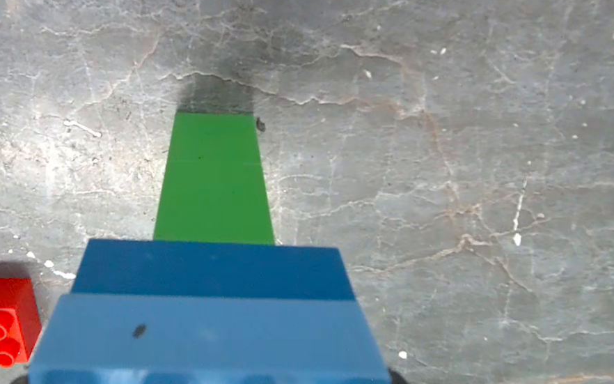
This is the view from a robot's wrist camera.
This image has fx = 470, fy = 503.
<question>distance camera the dark-blue brick located at <211, 270>
I need it in millimetres. Leave out the unit.</question>
<answer>103</answer>
<question>distance camera the grey table located at <493, 149>
I need it in millimetres. Leave out the unit.</question>
<answer>210</answer>
<question>distance camera the spot at <44, 305>
I need it in millimetres. Leave out the unit.</question>
<answer>216</answer>
<question>distance camera the spot at <156, 198>
I need it in millimetres. Leave out the unit.</question>
<answer>197</answer>
